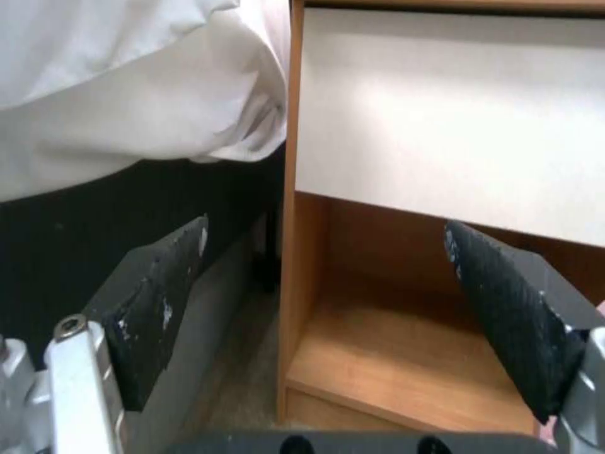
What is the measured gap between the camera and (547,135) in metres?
0.263

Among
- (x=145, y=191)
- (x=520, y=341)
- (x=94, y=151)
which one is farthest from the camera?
(x=145, y=191)

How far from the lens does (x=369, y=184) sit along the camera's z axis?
1.036 feet

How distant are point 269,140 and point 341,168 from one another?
144mm

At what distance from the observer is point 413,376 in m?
0.433

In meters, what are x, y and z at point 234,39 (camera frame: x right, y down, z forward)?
(-0.076, -0.153, 0.338)

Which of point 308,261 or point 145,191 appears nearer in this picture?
point 145,191

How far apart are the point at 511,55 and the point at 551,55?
2.9 cm

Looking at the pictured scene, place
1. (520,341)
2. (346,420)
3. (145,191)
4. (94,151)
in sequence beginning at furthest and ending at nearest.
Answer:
(346,420)
(145,191)
(94,151)
(520,341)

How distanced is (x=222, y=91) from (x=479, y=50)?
24.7cm

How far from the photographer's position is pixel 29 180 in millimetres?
176

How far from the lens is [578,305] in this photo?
0.261 feet

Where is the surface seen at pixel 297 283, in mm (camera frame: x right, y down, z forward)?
(-8, 58, 411)

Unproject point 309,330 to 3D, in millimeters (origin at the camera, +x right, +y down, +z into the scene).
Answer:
(9, 126, 494)

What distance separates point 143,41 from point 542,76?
0.301 m

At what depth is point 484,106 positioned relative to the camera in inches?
10.63

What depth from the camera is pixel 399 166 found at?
11.89 inches

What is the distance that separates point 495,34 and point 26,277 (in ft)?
1.197

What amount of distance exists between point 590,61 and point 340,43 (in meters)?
0.201

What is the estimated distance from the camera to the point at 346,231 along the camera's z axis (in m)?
0.625

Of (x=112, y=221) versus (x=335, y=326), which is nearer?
(x=112, y=221)

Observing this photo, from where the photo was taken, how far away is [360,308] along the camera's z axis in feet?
1.800

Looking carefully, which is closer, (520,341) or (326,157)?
(520,341)
